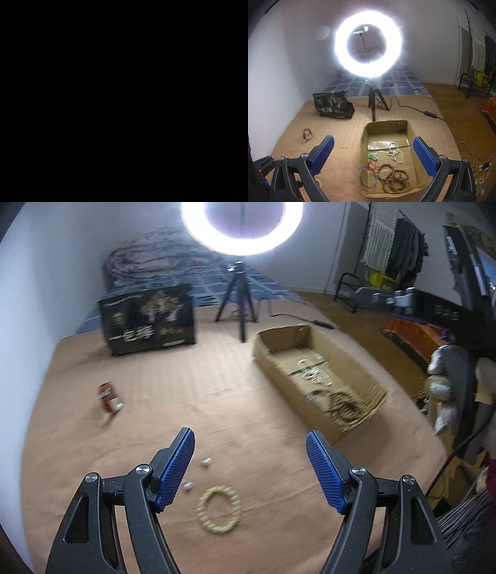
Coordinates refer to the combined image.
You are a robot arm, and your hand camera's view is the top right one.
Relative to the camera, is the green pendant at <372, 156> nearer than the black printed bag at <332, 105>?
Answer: yes
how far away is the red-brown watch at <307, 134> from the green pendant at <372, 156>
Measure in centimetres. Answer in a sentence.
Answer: distance from the green pendant at <372, 156> to the red-brown watch at <307, 134> is roughly 37 cm
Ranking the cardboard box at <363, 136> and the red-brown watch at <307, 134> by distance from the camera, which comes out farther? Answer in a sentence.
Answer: Between the cardboard box at <363, 136> and the red-brown watch at <307, 134>, the object deeper in the scene is the red-brown watch.
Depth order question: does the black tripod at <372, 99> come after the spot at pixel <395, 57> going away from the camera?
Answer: yes
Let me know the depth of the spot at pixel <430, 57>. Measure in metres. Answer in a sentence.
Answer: The camera sees the spot at pixel <430, 57> at a depth of 1.30 m.
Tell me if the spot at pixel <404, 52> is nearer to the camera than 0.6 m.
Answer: no
